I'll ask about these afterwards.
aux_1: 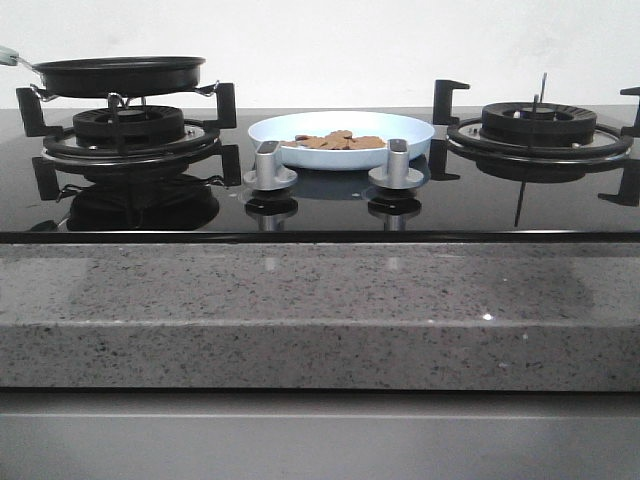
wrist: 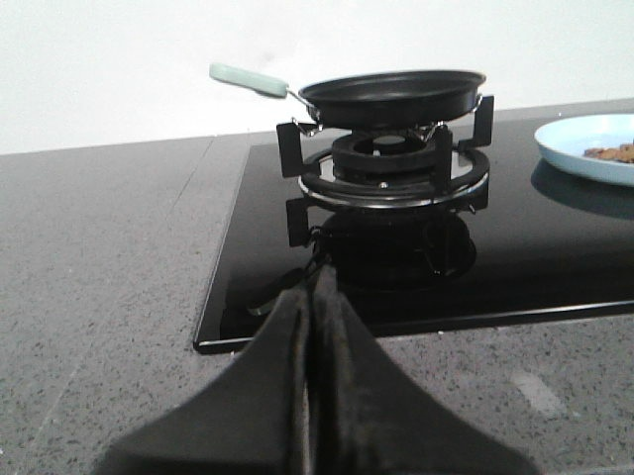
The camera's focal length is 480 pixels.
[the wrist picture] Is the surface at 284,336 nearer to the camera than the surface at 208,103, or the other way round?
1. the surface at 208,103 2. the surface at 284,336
2
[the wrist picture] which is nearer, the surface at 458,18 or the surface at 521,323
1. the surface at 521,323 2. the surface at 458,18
1
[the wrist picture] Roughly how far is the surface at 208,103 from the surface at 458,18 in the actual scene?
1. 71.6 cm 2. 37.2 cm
2
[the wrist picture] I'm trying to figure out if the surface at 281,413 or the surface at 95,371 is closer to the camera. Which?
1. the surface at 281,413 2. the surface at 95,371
1
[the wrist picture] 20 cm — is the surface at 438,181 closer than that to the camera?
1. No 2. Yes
1
